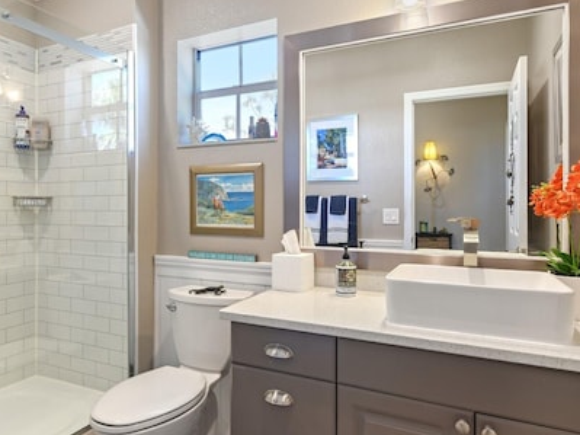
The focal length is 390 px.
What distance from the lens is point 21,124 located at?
7.29ft

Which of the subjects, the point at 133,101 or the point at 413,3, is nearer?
the point at 413,3

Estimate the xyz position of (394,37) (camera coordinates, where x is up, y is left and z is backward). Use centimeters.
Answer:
(78, -45, -169)

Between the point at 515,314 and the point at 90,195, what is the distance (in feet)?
7.24

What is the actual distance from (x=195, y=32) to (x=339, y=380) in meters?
1.90

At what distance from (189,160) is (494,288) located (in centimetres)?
163

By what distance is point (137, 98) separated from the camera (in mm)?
2146

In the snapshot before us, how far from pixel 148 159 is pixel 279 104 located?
2.76 feet

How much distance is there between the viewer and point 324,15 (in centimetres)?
182

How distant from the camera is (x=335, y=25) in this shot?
70.6 inches

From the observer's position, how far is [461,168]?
161 centimetres

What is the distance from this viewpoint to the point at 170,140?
2.22 metres

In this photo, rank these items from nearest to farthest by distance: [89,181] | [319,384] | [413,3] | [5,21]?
[319,384] → [413,3] → [5,21] → [89,181]

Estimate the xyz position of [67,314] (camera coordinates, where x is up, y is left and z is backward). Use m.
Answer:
(-0.59, 1.36, -2.35)

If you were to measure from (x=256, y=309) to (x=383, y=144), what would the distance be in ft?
2.95

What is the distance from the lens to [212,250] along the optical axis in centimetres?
212

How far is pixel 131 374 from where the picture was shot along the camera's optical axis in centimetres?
218

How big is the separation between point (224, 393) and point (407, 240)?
1.21 meters

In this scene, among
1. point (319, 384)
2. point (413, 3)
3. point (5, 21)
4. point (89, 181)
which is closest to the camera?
point (319, 384)

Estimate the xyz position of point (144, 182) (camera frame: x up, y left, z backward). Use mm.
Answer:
(199, 828, -2187)

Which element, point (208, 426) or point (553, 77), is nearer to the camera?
point (553, 77)

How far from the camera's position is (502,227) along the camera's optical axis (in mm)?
1556

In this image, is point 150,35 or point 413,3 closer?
point 413,3
